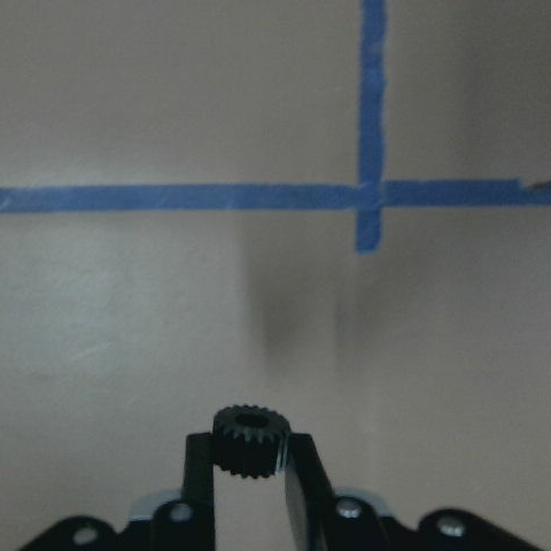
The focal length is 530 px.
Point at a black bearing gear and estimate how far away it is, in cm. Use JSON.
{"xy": [248, 433], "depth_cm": 14.6}
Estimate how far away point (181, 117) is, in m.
0.194
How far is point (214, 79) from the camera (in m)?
0.192
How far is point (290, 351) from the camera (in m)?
0.208
